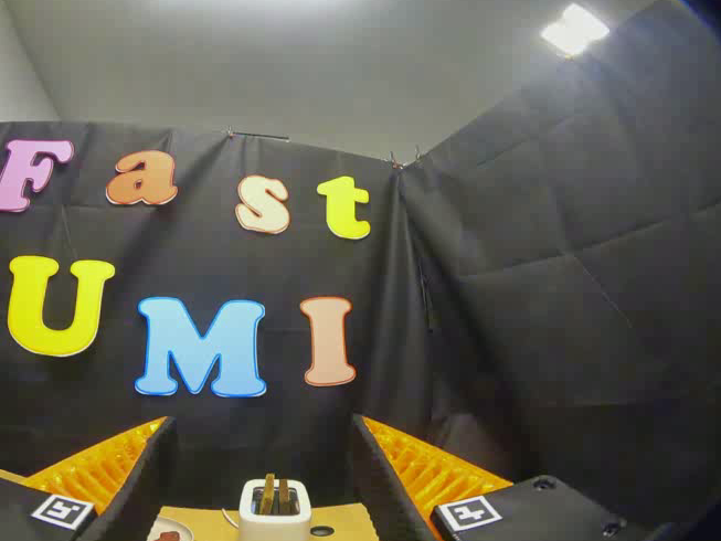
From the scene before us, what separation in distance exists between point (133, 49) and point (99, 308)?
239.5 cm

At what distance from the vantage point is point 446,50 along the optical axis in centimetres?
209.6

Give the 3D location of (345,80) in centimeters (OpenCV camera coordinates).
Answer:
(-2.0, -164.7, 237.2)

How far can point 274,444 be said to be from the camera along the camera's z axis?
0.889m

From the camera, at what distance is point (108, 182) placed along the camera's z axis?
92.2 cm

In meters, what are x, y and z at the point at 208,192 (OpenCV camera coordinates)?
(-0.501, -0.303, 1.090)

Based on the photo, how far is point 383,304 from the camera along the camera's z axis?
119.0 cm

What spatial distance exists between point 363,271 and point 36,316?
105.8cm

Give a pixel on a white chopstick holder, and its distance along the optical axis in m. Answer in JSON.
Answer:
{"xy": [274, 526], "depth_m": 0.409}

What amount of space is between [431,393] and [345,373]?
291mm

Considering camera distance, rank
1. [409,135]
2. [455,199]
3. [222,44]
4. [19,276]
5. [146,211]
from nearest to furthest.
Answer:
[19,276]
[146,211]
[455,199]
[222,44]
[409,135]

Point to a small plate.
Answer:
(163,539)

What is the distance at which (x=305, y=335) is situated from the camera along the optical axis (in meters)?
1.052

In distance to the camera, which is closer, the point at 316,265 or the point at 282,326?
the point at 282,326

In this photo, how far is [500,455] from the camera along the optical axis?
770mm

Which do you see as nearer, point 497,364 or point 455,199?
point 497,364

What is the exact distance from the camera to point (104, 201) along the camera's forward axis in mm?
893

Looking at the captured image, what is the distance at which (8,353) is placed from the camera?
0.577m

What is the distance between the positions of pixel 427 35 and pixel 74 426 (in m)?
3.021
